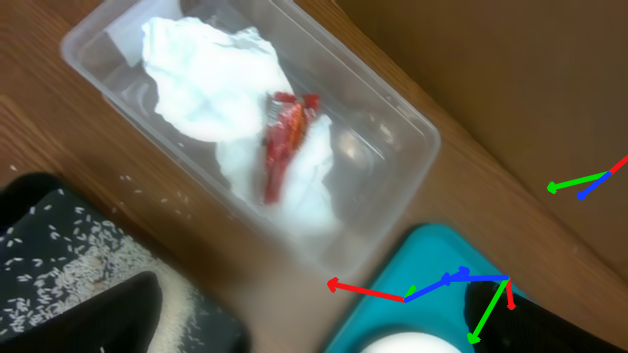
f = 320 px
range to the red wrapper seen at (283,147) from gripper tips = 26 cm
